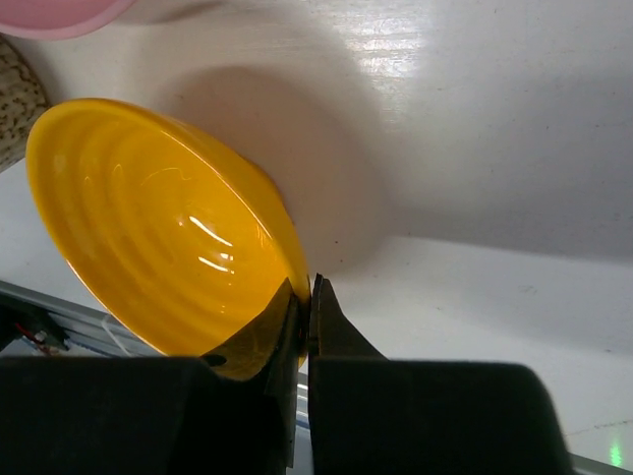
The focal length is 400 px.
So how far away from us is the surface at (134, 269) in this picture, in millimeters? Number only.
194
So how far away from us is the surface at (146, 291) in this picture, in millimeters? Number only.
196
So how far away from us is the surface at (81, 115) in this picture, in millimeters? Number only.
132
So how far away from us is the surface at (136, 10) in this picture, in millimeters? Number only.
141
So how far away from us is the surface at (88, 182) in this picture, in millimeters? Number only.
167
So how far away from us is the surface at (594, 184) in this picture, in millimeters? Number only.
116
